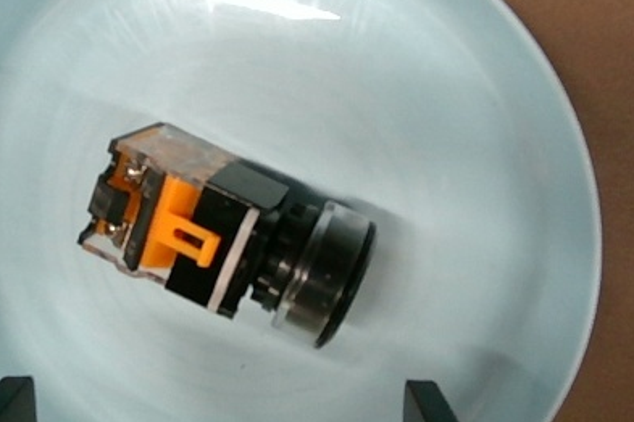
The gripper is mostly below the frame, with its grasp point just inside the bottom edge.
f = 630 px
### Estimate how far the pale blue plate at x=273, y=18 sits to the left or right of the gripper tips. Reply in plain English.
It's 1.4 cm right.

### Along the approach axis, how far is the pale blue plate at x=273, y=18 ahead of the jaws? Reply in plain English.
I'd say 1.1 cm.

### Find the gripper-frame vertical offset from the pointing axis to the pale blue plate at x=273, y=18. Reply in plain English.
Go 10.4 cm up.

